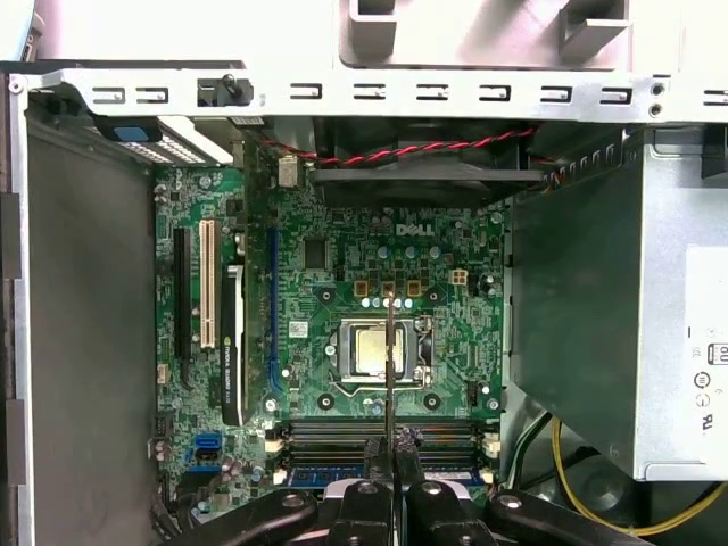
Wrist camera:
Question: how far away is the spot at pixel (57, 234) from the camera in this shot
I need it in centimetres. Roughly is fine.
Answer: The spot at pixel (57, 234) sits about 21 centimetres away.

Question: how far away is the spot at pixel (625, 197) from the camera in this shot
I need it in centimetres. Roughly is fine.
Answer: The spot at pixel (625, 197) sits about 19 centimetres away.

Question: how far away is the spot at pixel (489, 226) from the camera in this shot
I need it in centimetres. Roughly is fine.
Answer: The spot at pixel (489, 226) sits about 32 centimetres away.

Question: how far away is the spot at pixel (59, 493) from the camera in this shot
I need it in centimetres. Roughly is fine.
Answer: The spot at pixel (59, 493) sits about 21 centimetres away.

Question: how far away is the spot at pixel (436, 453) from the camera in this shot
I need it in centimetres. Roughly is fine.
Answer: The spot at pixel (436, 453) sits about 32 centimetres away.

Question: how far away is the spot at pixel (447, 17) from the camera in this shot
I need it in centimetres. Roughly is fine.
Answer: The spot at pixel (447, 17) sits about 32 centimetres away.

